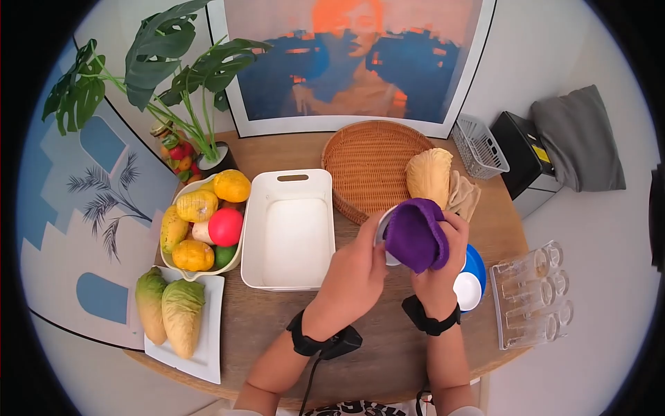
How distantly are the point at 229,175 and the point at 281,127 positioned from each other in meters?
0.32

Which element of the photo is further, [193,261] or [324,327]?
[193,261]

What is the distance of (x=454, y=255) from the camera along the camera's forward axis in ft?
0.72

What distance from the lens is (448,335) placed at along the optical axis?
26.1cm

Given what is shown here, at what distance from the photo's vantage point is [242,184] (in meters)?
0.36

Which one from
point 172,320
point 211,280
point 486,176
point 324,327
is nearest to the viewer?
point 324,327

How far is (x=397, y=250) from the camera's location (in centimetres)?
21.5

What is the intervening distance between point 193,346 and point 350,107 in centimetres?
70.0

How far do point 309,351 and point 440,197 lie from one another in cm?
39.9

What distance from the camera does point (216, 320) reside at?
1.133 ft

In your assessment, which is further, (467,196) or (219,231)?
(467,196)

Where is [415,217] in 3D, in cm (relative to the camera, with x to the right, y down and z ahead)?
(8.0, -0.1, 22.1)

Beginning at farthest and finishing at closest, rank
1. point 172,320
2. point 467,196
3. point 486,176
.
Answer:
point 486,176 > point 467,196 > point 172,320

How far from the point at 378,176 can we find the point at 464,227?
331 mm

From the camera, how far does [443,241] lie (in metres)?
0.21

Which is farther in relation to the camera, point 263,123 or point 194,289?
point 263,123

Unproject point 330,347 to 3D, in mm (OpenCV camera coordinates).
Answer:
(-14, 178, 255)

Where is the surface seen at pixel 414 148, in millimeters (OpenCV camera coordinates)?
(221, -207, 588)

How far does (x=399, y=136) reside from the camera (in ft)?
2.00

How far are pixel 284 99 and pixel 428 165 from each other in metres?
0.42

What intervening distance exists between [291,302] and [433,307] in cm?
26.8

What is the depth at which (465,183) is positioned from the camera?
0.52 meters

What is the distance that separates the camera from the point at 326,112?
21.88 inches
